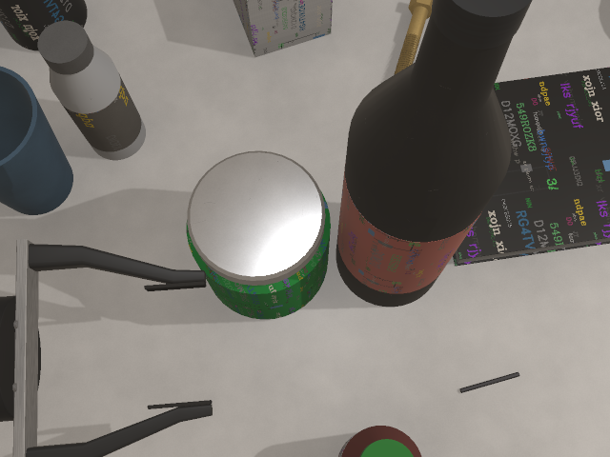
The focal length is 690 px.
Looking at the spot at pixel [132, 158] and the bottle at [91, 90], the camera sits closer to the bottle at [91, 90].
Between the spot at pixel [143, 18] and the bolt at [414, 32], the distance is 221 mm.
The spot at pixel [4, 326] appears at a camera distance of 363 mm.
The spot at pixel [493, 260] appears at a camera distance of 494 mm.
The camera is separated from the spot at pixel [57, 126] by 533 mm.
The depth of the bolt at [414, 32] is 540 mm.
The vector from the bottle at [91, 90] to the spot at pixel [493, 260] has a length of 298 mm.
